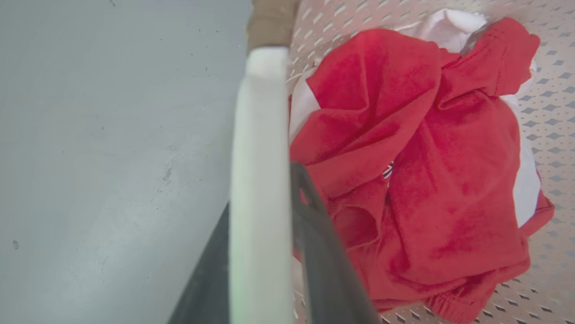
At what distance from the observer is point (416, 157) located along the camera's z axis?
164 millimetres

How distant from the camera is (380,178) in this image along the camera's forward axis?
6.16 inches

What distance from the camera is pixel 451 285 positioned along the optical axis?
0.563 ft

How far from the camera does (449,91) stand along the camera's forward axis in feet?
0.545

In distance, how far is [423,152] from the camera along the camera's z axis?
0.162 meters

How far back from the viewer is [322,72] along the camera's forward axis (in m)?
0.168

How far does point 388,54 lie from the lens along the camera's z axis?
0.525ft

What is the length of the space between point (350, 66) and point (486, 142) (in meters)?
0.092

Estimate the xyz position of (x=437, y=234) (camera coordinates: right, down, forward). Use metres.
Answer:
(0.088, 0.043, 0.163)

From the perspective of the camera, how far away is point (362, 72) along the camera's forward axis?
0.527ft

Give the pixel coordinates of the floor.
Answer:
[65,156]

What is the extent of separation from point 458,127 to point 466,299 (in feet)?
0.360

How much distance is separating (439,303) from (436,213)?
6.6cm

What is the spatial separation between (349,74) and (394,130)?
0.145ft

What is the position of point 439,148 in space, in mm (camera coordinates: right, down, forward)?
(90, -8, 163)
